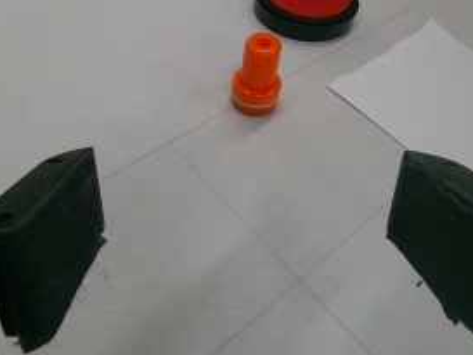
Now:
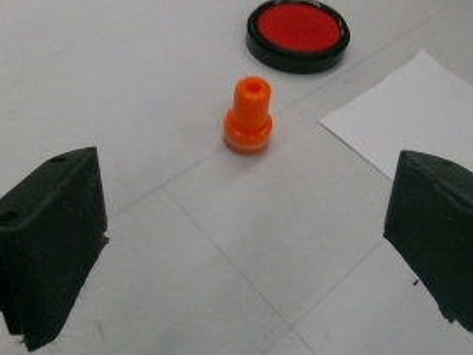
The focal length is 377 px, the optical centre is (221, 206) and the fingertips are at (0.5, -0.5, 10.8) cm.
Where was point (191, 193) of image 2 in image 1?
[198, 150]
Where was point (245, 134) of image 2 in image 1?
[253, 93]
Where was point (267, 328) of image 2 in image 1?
[275, 280]
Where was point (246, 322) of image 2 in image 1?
[254, 274]
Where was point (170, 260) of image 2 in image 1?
[177, 213]
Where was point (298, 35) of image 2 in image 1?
[307, 1]
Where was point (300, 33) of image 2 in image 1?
[309, 0]
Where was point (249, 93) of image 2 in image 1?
[259, 48]
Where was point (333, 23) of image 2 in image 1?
out of view
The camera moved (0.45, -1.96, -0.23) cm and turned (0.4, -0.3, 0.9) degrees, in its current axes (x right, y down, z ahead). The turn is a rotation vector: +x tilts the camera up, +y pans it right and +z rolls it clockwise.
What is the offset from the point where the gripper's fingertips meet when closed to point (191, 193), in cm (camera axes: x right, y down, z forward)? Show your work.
Match in image 1: (198, 150)
Lens distortion: small
With the camera's turn undone = (198, 150) rotated by (-0.4, 0.3, -0.9) degrees = (199, 153)
Disparity in y = 153 - 193 = -40 px
Pixels from centre = 153 - 206 = -53 px
Depth = (focal length * move down - pixels from centre * move ahead) / disparity = (377 * (-1.96) - (-53) * (-0.23)) / (-40) = (-738.92 - 12.19) / (-40) = -751.11 / (-40) = 18.8 cm
Right of the camera = (x - centre x) * depth / focal length = (191 - 221) * 18.8 / 377 = -1.5 cm
Down from the camera = (y - centre y) * depth / focal length = (193 - 206) * 18.8 / 377 = -0.6 cm
From the fingertips = (right, down, depth) - fingertips = (-1.5, -0.6, 18.8) - (0.5, -0.5, 10.8) = (-2.0, -0.1, 8.0) cm
Between the fingers? no
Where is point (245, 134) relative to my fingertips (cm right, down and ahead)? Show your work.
Match in image 1: (253, 93)
Lens distortion: small
With the camera's turn undone = (253, 93) rotated by (-0.4, 0.3, -0.9) degrees = (253, 95)
Disparity in y = 95 - 134 = -39 px
Pixels from centre = 95 - 206 = -111 px
Depth = (focal length * move down - pixels from centre * move ahead) / disparity = (377 * (-1.96) - (-111) * (-0.23)) / (-39) = (-738.92 - 25.53) / (-39) = -764.45 / (-39) = 19.6 cm
Right of the camera = (x - centre x) * depth / focal length = (245 - 221) * 19.6 / 377 = 1.2 cm
Down from the camera = (y - centre y) * depth / focal length = (134 - 206) * 19.6 / 377 = -3.7 cm
From the fingertips = (right, down, depth) - fingertips = (1.2, -3.7, 19.6) - (0.5, -0.5, 10.8) = (0.7, -3.2, 8.8) cm
Between the fingers? no
